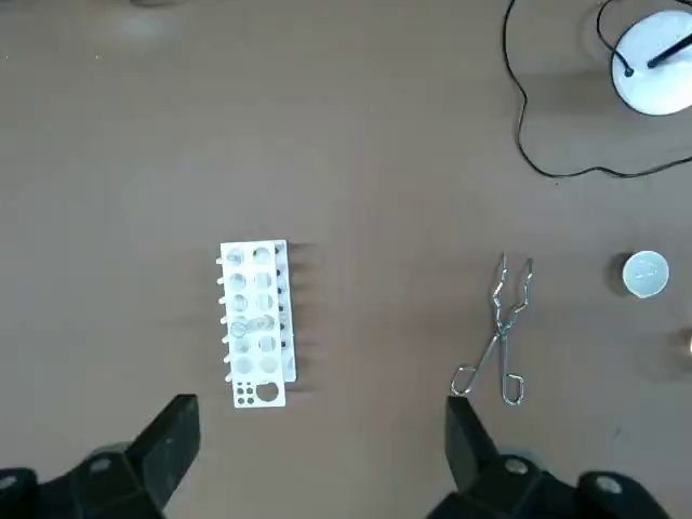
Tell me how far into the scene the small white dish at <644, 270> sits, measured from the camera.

60.4cm

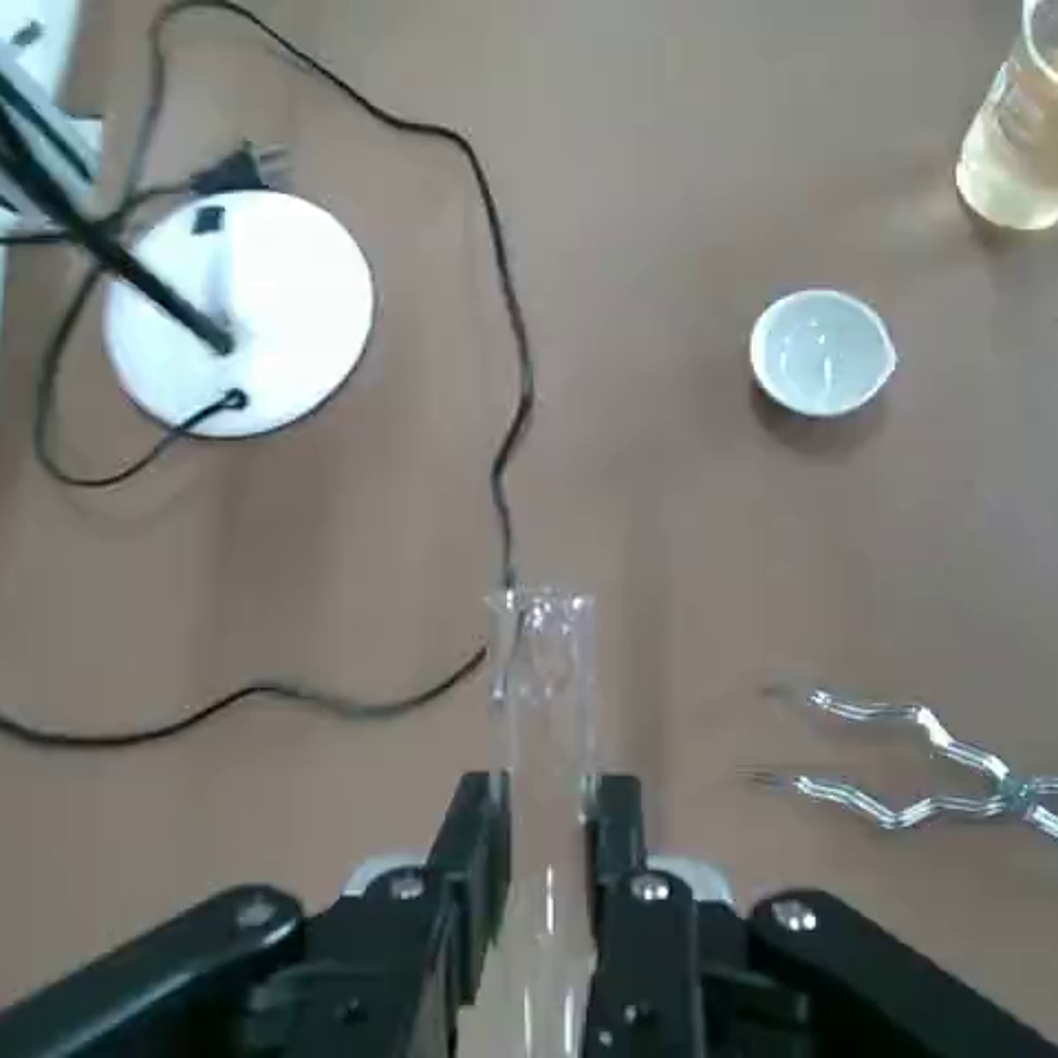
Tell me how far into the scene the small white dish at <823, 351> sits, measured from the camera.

41.5cm

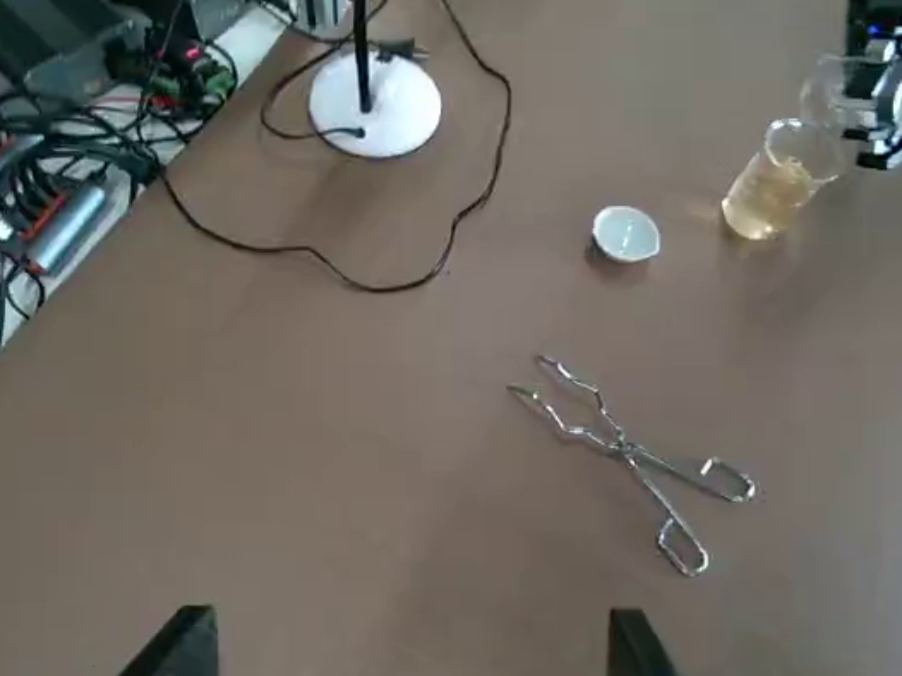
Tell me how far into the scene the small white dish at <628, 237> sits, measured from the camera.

65.7cm

